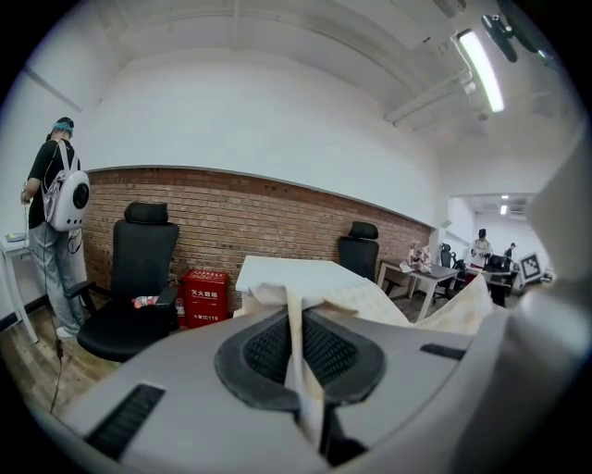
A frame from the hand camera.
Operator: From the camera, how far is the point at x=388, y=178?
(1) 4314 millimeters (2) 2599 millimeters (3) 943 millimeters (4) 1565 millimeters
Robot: (4) 1565 millimeters
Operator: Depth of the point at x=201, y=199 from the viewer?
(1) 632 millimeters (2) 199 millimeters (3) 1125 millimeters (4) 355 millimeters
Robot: (3) 1125 millimeters
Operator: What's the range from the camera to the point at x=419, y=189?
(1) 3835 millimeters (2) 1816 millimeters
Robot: (2) 1816 millimeters
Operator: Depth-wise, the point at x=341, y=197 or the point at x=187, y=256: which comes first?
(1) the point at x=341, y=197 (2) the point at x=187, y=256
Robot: (2) the point at x=187, y=256
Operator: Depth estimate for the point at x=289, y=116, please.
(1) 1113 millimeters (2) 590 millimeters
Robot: (1) 1113 millimeters
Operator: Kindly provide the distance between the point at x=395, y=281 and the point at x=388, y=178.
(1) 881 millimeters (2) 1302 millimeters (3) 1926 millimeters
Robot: (2) 1302 millimeters
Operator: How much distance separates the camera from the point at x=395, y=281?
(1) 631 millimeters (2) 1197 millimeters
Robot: (2) 1197 millimeters
